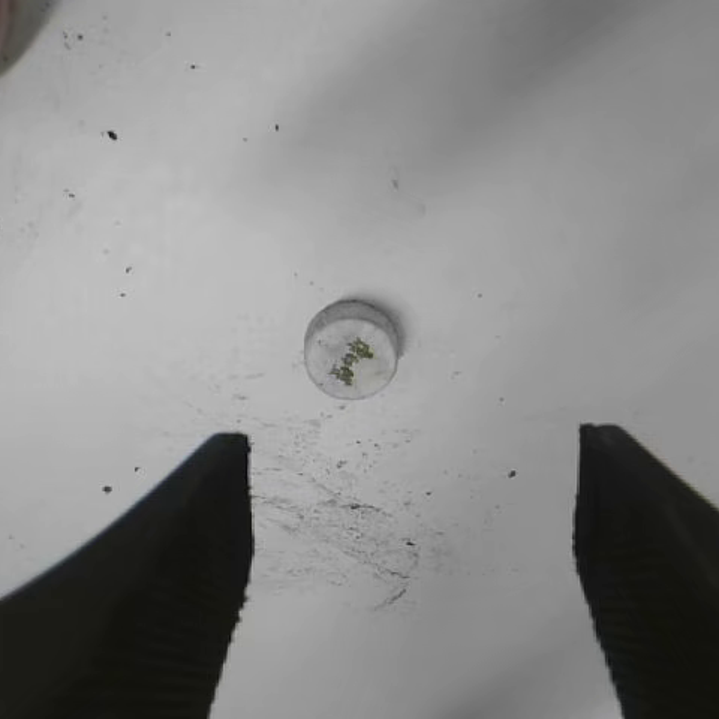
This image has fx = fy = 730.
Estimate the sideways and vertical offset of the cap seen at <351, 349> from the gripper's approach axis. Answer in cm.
1.9 cm left, then 2.3 cm down
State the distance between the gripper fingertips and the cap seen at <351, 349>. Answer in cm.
10.4 cm
